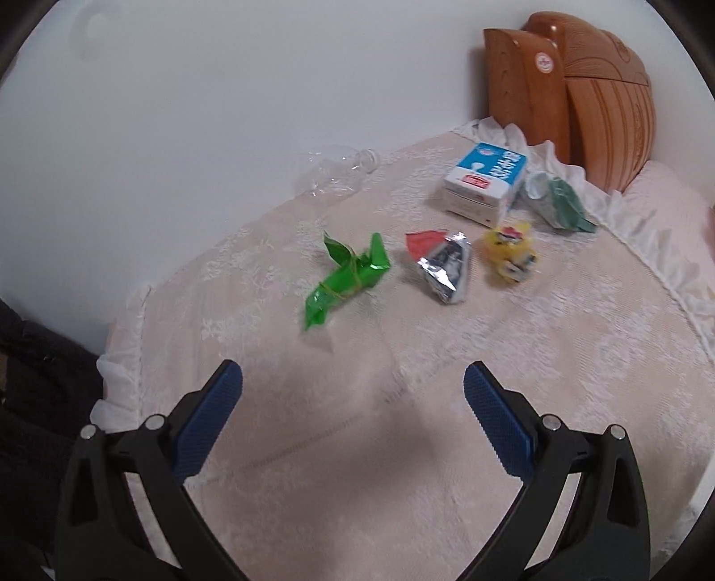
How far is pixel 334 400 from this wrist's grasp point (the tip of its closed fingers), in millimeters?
77

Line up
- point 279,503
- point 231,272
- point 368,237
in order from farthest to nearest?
point 231,272
point 368,237
point 279,503

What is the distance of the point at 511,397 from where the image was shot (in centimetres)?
8.0

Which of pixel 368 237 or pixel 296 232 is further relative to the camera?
pixel 296 232

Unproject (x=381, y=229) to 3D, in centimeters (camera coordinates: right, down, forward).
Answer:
(3.0, -6.4, 28.3)

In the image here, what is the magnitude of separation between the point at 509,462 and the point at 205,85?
15.38 inches

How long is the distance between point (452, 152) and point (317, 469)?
0.411 meters

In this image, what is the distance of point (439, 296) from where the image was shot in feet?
0.723

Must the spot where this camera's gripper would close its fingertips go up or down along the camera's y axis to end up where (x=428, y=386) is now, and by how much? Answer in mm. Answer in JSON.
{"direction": "down", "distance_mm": 32}

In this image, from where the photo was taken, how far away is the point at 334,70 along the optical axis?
0.263m

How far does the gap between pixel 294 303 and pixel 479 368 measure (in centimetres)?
18.7

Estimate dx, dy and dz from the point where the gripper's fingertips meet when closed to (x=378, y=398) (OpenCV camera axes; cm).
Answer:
(1.9, 4.1, 5.4)

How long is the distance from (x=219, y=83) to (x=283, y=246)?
8.54 inches

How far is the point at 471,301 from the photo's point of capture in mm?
210

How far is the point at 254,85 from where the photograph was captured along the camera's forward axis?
0.790ft

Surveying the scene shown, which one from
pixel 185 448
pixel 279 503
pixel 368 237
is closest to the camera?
pixel 185 448

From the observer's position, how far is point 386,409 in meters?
0.179

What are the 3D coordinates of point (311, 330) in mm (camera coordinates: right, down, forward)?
(-35, 33, 233)

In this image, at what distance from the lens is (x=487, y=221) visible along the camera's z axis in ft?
0.801

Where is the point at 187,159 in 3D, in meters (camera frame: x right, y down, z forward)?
(-0.199, -0.160, 0.263)

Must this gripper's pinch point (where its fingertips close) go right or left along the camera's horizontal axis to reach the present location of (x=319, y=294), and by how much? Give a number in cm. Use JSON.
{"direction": "left", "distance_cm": 2.5}

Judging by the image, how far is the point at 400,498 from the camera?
0.138 m

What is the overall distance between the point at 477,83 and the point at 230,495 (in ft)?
2.058

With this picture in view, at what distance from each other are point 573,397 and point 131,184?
493 millimetres

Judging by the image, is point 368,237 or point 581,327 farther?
point 368,237

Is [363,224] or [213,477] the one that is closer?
[213,477]

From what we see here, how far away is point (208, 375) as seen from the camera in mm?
228
